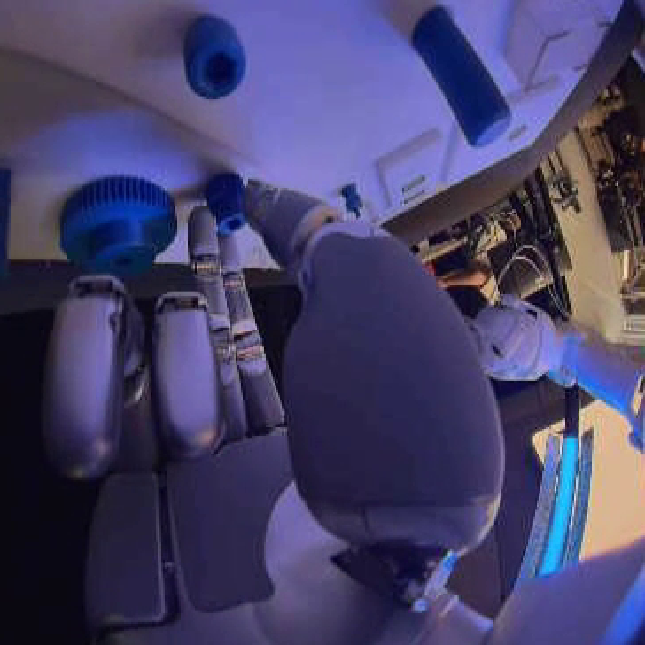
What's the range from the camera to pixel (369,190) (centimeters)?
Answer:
Around 19.9 centimeters.
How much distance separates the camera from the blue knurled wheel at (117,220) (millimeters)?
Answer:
Close to 75 millimeters.
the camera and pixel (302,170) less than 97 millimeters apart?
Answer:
no
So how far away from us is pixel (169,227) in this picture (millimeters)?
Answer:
Roughly 102 millimeters.
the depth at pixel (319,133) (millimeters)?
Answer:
106 millimeters from the camera.
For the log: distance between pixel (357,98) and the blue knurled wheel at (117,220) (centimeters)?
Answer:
approx 11.9 centimeters
